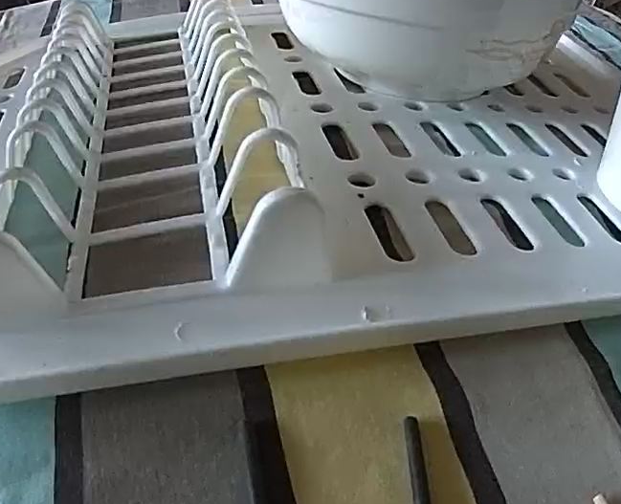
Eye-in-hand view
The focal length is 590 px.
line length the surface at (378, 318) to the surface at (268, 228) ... 0.04 m
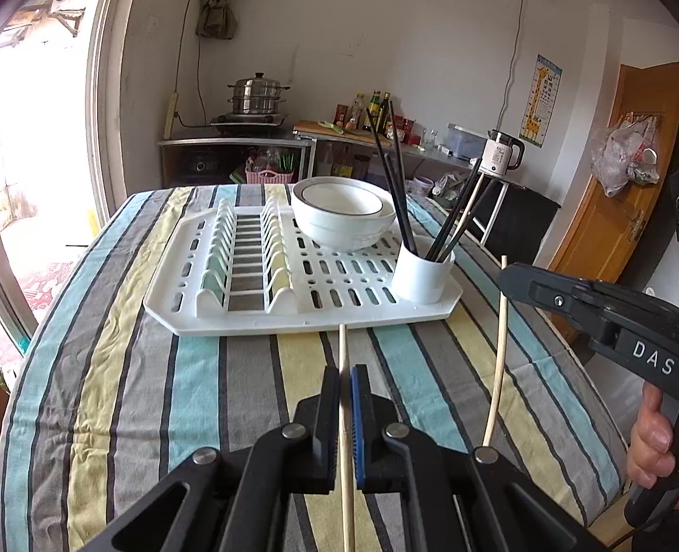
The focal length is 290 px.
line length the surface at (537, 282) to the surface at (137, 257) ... 0.46 m
